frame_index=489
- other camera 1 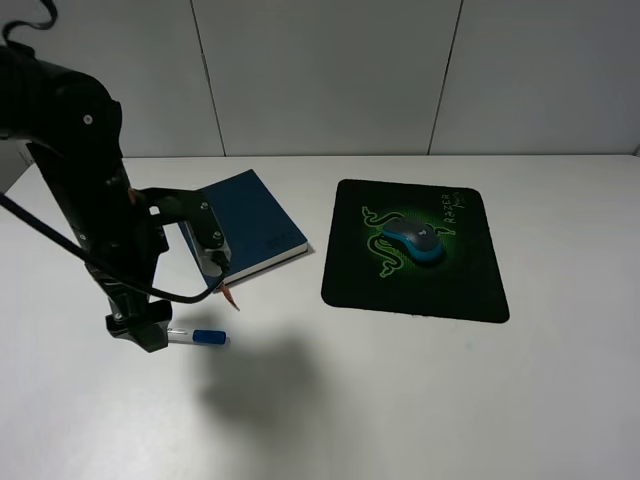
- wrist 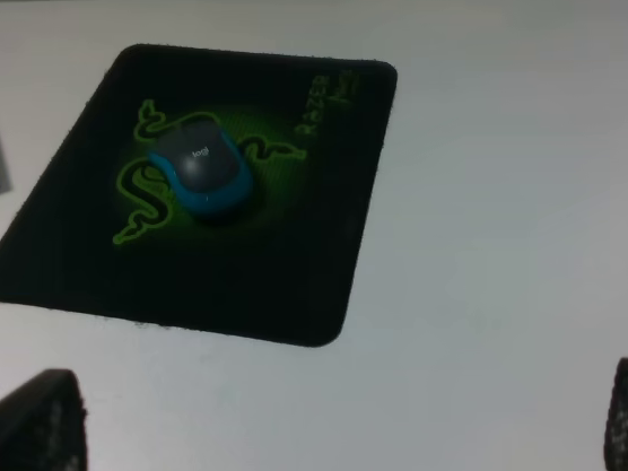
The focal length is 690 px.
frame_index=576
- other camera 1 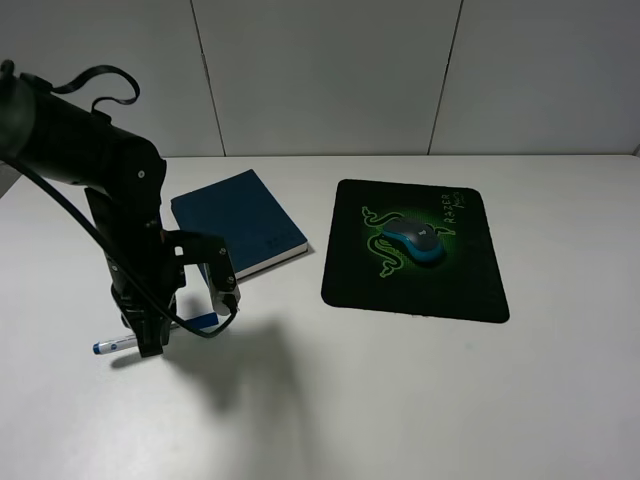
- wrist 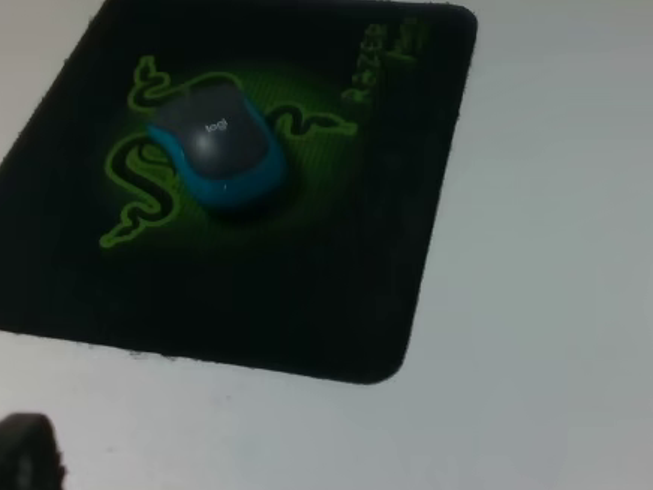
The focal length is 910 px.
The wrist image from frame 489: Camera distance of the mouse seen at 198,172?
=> 46.5cm
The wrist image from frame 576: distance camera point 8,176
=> 52.4cm
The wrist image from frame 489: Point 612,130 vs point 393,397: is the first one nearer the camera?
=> No
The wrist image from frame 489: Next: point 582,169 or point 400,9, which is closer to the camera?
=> Point 582,169
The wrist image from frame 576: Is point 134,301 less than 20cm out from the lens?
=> No
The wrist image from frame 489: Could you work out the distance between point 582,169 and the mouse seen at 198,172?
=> 26.7cm
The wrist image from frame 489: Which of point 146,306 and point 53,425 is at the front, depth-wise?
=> Point 53,425
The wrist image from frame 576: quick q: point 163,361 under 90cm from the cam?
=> Yes
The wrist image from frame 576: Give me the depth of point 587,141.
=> 48.9cm
